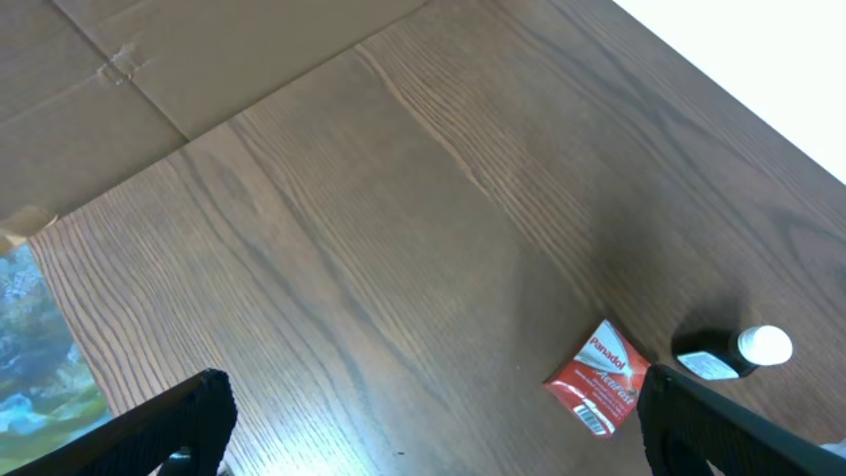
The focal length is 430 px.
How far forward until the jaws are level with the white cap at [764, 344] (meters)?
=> 0.197m
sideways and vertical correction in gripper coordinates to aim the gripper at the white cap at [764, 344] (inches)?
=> Right: 10.6in / down: 6.0in
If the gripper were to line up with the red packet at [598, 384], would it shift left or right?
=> Right
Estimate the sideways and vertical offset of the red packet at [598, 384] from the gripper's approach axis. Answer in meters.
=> Right: 0.160m / down: 0.224m
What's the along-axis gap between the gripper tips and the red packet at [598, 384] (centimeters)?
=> 22.7cm
